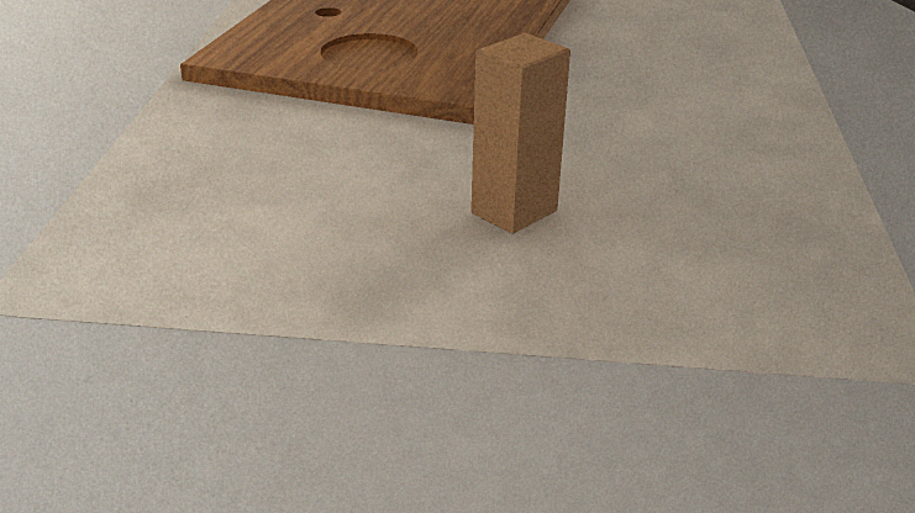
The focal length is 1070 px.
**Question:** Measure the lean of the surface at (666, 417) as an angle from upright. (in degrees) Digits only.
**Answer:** 90

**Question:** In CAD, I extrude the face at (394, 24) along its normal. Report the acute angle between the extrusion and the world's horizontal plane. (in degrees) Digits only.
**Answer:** 90

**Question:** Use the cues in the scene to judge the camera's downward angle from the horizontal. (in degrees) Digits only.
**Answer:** 32

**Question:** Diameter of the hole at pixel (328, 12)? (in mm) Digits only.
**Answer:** 15

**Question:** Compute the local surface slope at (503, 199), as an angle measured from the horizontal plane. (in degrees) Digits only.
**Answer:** 90

